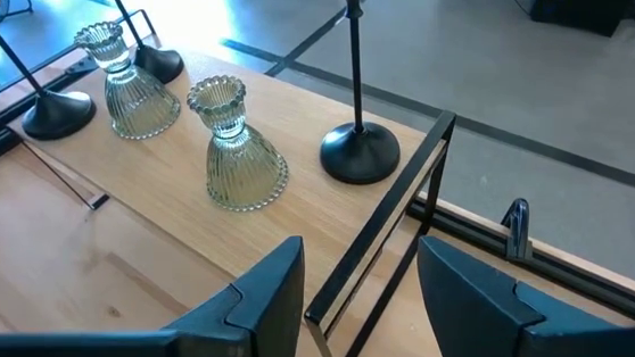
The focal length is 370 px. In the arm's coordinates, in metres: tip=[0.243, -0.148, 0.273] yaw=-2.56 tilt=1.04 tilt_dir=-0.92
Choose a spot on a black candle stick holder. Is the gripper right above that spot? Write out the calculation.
Black candle stick holder: at (60, 114)
Where the gripper would land: below the image
Gap right in the image ~ -0.299 m
Gap up in the image ~ 0.236 m
Image right, in the arm's axes = (cos(yaw), sin(yaw)) = (cos(-2.56), sin(-2.56)) = (-0.836, -0.549)
Image up, in the arm's axes = (-sin(yaw), cos(yaw)) = (0.549, -0.836)
Move = gap right * image right + gap up * image up = -0.299 * (-0.836, -0.549) + 0.236 * (0.549, -0.836) = (0.380, -0.033) m
Target = tip + move = (0.243, -0.148) + (0.380, -0.033) = (0.623, -0.181) m
Distance to move = sqrt(0.380**2 + (-0.033)**2) = 0.381 m
Lined up (within 0.02 m)? 0.381 >= 0.02, so no
